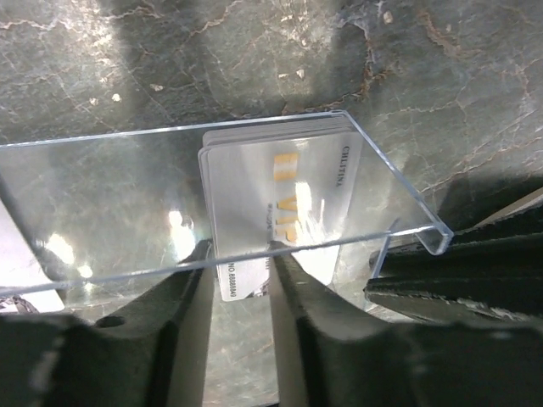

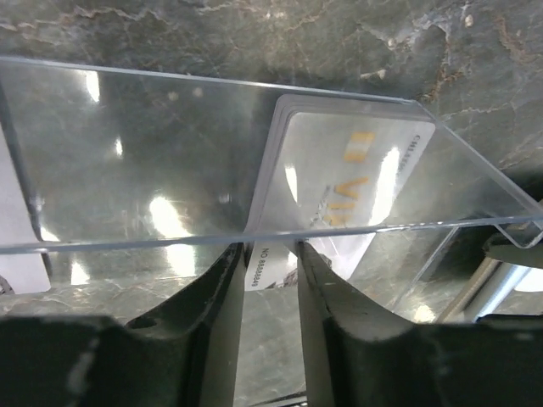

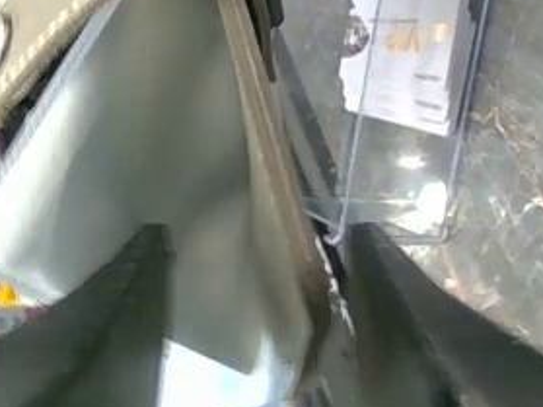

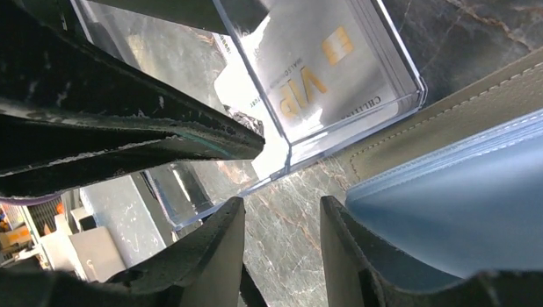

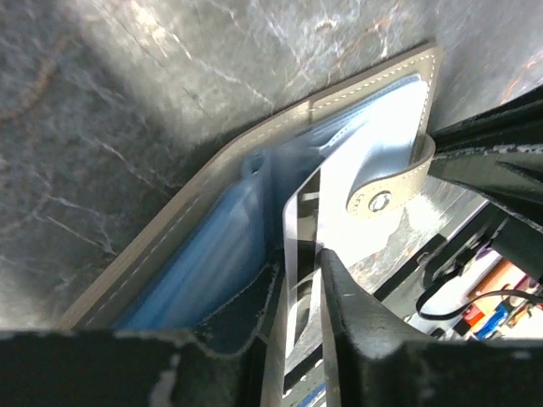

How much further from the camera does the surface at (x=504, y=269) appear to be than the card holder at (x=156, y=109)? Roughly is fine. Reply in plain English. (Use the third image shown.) Relative to the camera, the surface at (x=504, y=269) is deeper than the card holder at (x=156, y=109) by 24 cm.
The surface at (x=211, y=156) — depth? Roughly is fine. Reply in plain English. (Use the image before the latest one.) Seen from the camera, the surface at (x=211, y=156) lies at a depth of 13 cm.
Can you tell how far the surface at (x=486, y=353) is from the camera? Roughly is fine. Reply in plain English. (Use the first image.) In camera coordinates, the surface at (x=486, y=353) has a depth of 3 cm.
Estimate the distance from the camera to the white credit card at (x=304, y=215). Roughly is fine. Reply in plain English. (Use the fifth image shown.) The white credit card at (x=304, y=215) lies at roughly 13 cm from the camera.
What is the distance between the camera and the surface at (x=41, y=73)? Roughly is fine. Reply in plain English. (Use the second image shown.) The distance between the camera and the surface at (x=41, y=73) comes out to 9 cm.
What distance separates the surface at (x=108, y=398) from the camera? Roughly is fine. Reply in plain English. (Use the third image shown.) The surface at (x=108, y=398) is at a depth of 9 cm.
